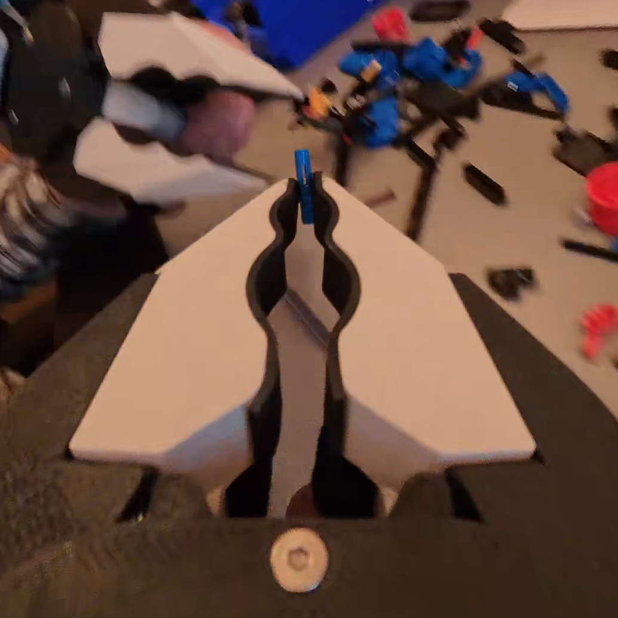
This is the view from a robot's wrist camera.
distance the small blue pin at <302, 161> to the point at <609, 203> = 166 millimeters
viewer distance to the small blue pin at <302, 161> = 139 millimeters
spatial distance the point at <360, 50> to the point at <215, 72> = 345 millimeters
viewer distance to the point at <205, 487> = 75 millimeters
